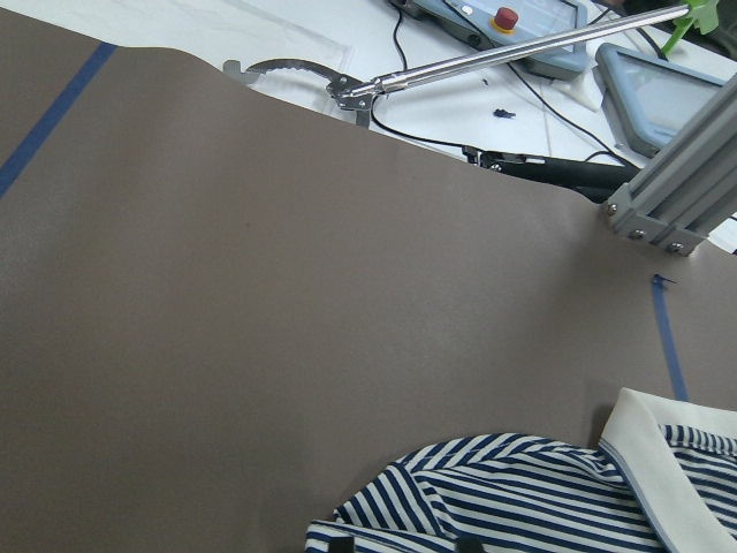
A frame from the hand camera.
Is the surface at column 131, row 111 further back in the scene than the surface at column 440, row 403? yes
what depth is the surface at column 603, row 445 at 28.3 cm
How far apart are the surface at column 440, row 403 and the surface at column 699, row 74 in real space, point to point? 83.4 cm
